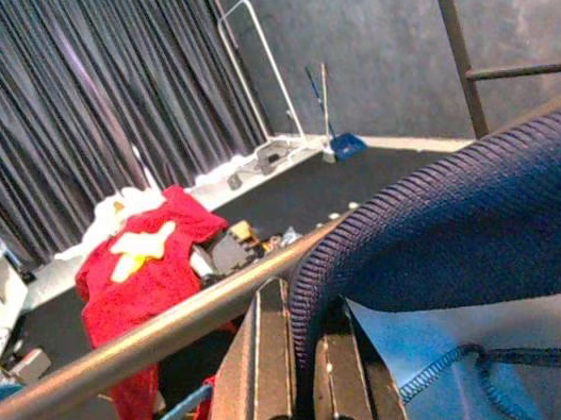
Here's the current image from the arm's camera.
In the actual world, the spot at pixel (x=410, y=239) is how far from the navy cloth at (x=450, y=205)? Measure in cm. Best guess: 1.0 cm.
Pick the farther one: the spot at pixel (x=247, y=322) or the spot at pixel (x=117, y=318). The more distant is the spot at pixel (x=117, y=318).
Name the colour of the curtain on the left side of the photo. dark grey
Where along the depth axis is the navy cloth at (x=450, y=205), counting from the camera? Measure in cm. Roughly 6.9 cm.
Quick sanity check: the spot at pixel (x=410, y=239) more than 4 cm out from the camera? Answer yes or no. Yes
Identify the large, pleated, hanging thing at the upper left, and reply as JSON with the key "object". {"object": "curtain"}
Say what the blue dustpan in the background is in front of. the grey wall
